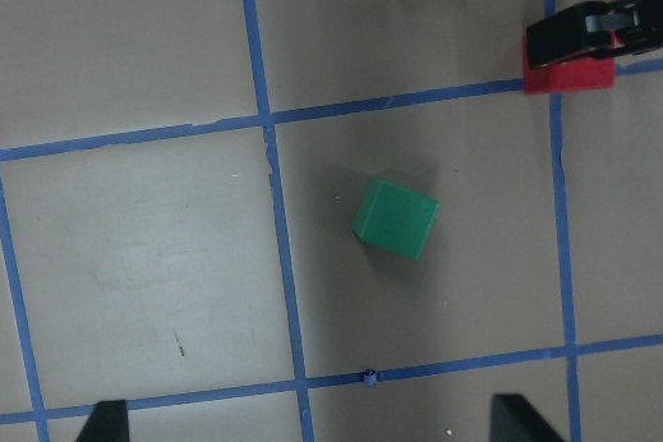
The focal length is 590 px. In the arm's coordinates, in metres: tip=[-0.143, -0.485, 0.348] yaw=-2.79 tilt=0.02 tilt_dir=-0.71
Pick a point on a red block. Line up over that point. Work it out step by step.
Red block: at (583, 74)
Going straight down, the gripper lands at: (281, 226)
Error right in the picture ≈ 0.225 m
Error up in the picture ≈ 0.118 m
Picture right, in the arm's axes = (cos(yaw), sin(yaw)) = (cos(-2.79), sin(-2.79)) = (-0.939, -0.344)
Picture up, in the arm's axes = (-sin(yaw), cos(yaw)) = (0.344, -0.939)
Move = error right × picture right + error up × picture up = 0.225 × (-0.939, -0.344) + 0.118 × (0.344, -0.939) = (-0.171, -0.188) m
Goal = tip + move = (-0.143, -0.485) + (-0.171, -0.188) = (-0.314, -0.673) m
Distance to move = √((-0.171)² + (-0.188)²) = 0.254 m
Lined up to begin with (within 0.02 m)? 0.254 ≥ 0.02, so no
